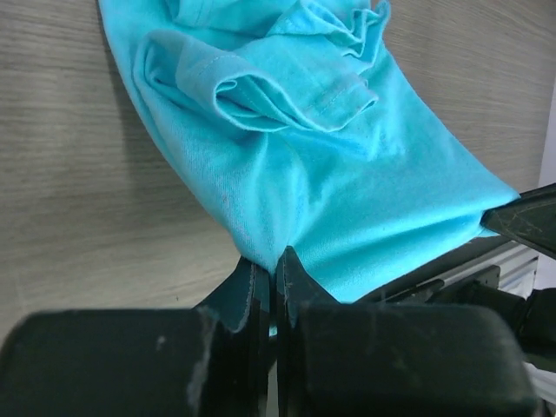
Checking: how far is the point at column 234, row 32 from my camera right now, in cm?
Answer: 19.1 cm
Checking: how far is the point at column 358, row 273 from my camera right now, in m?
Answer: 0.160 m
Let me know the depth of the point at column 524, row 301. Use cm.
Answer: 40.5 cm
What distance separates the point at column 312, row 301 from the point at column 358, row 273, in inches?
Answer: 3.2 in
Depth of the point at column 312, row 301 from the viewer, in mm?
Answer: 83 mm
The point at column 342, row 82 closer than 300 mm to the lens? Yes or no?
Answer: yes
